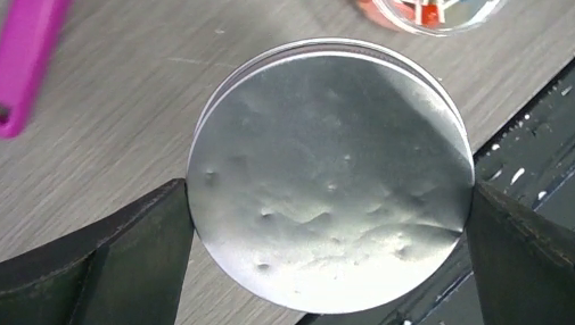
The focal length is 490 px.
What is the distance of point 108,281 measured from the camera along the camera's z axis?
0.318 ft

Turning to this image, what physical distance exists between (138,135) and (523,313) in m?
0.244

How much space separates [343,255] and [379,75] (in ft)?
0.179

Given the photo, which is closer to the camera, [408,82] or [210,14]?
[408,82]

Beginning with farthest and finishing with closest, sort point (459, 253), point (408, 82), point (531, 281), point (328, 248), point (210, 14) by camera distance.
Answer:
point (459, 253) → point (210, 14) → point (328, 248) → point (408, 82) → point (531, 281)

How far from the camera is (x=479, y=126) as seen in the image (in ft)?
1.078

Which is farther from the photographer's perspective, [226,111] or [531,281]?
[226,111]

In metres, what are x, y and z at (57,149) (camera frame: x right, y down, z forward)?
(-0.130, -0.008, 0.292)

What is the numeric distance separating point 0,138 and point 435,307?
0.986 ft

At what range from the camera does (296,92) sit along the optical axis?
12.8 cm

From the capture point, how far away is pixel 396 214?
14.0cm

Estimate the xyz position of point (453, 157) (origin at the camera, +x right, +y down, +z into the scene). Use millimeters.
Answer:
(46, -1, 133)

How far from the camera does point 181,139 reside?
0.988 ft

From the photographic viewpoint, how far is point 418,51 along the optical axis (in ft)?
1.012

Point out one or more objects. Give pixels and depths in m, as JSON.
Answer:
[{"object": "round metal lid", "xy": [331, 150], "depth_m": 0.134}]

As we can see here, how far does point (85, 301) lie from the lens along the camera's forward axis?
0.291ft

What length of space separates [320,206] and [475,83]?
0.224m

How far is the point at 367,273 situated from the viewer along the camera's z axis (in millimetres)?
148
